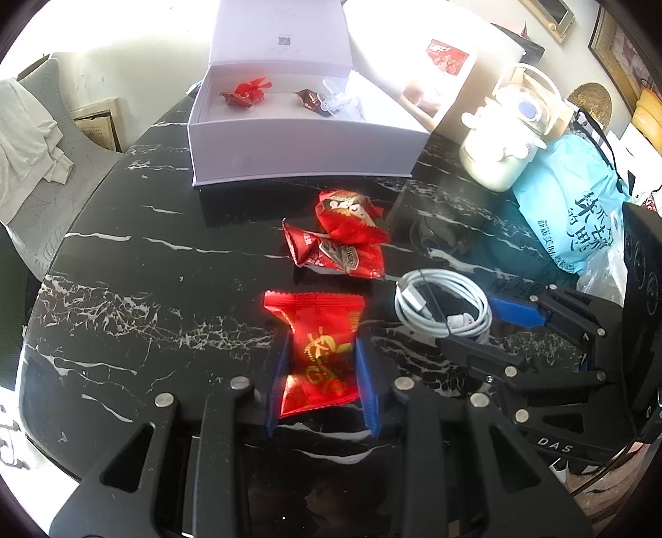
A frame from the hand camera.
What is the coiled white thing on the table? It is a white cable wound into a loop.
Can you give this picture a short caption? A robot gripper reaches for a red packet on a black marbled table.
I'm wondering how far the table at (123, 257) is from pixel (407, 339). [centimetres] No need to be exact. 21
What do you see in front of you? I see a dark, glossy table with white veins holding an open pale purple box, some red-wrapped sweets, a coiled white cable and a light blue bag, with black gripper jaws around a red packet in the foreground.
